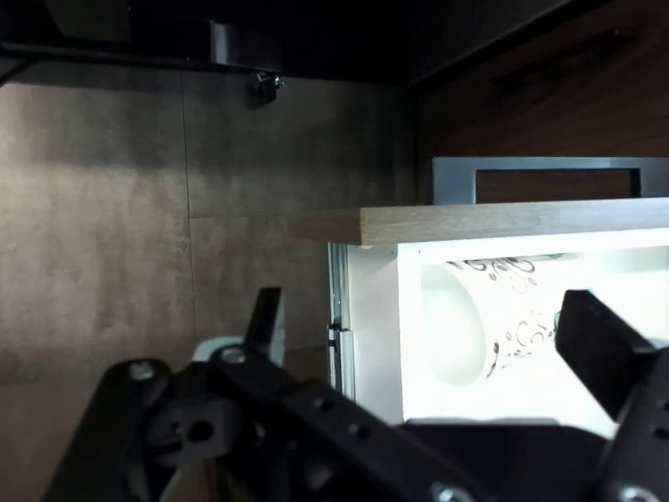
* **the spot at pixel x=650, y=59 camera range:** 55.2 centimeters
* **the spot at pixel x=127, y=259 distance from viewpoint:** 95.8 centimeters
* **range to the spot at pixel x=164, y=93:** 96.1 centimeters
* **depth offset the spot at pixel x=426, y=131 relative to the spot at pixel x=395, y=253:** 76.6 centimeters
* **the spot at pixel x=8, y=128 depth from viewpoint:** 87.8 centimeters
